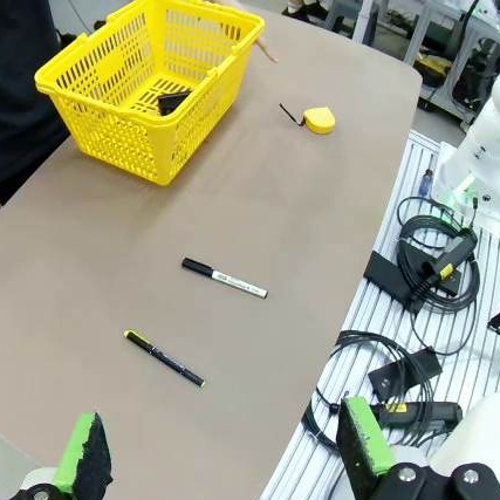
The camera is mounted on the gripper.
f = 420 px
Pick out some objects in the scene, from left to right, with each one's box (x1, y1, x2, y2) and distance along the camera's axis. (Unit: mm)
1. yellow plastic basket: [35, 0, 265, 185], 723 mm
2. black and yellow pen: [124, 330, 206, 388], 594 mm
3. black and white marker: [181, 258, 268, 299], 642 mm

